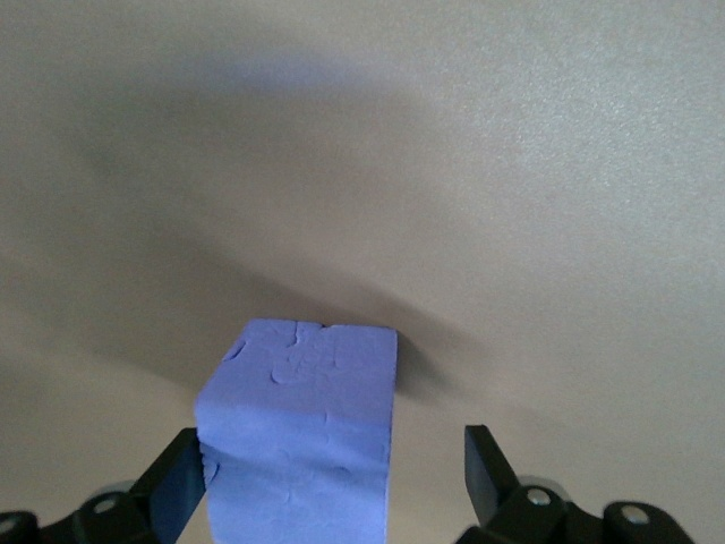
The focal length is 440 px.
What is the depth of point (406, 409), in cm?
19.1
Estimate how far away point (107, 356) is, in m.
0.19
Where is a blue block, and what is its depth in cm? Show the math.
Position in the image: (296, 405)
Opposite edges: (198, 428), (389, 440)
Size in pixels = sqrt((389 - 198)**2 + (440 - 428)**2) = 191 px
True size ~ 5.6 cm
Distance = focal length * true size / size in pixels = 440 * 5.6 / 191 = 12.9 cm
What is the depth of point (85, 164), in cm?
16.2
